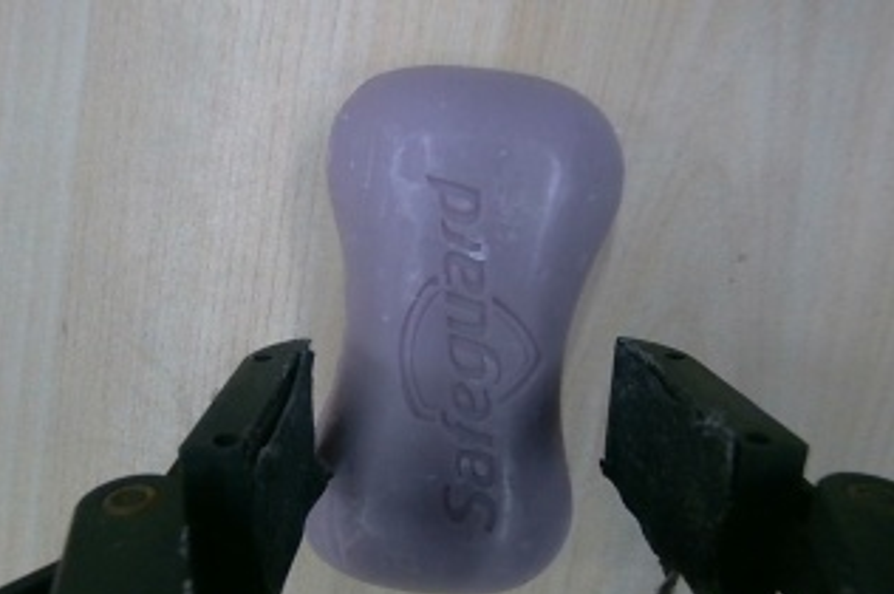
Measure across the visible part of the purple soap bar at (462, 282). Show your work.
Real size ≈ 8.8 cm
Edges: (428, 589), (486, 71)
Size in pixels = √((486 − 428)² + (589 − 71)²) = 521 px
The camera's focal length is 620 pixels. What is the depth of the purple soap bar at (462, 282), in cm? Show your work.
Distance from the camera = focal length × real size ÷ size in pixels = 620 × 8.8 ÷ 521 = 10.5 cm
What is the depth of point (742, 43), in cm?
12.4
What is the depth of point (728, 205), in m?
0.127
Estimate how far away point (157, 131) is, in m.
0.124
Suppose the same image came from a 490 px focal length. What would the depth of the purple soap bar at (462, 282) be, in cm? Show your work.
Distance from the camera = focal length × real size ÷ size in pixels = 490 × 8.8 ÷ 521 = 8.3 cm
